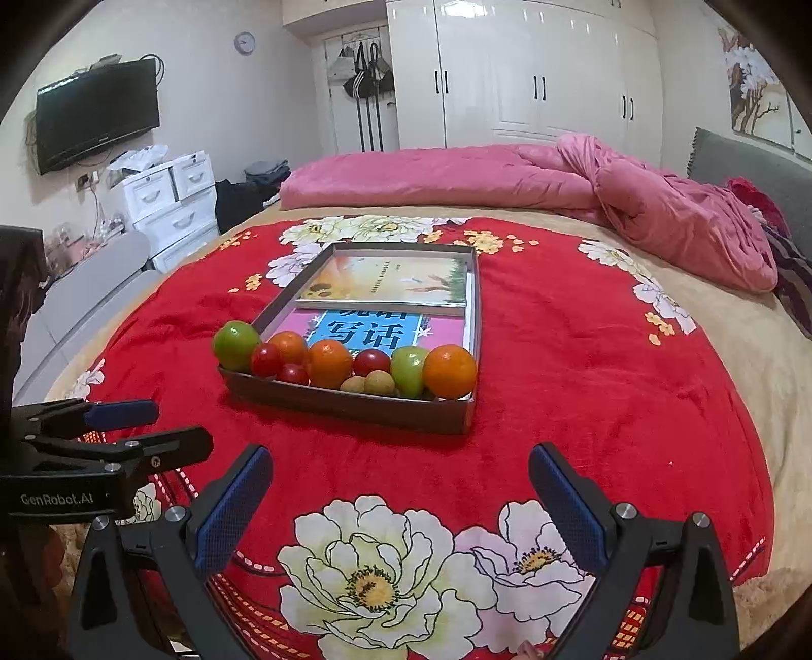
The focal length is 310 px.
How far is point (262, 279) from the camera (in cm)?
42.7
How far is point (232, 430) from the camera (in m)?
0.231
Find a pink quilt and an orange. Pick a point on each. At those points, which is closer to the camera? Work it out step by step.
Pink quilt: at (630, 202), depth: about 45.9 cm
Orange: at (449, 367), depth: about 20.1 cm
Comparison: 20.1 < 45.9
Closer: orange
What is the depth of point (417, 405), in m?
0.211
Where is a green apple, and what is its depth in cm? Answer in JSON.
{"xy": [235, 340], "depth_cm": 23.3}
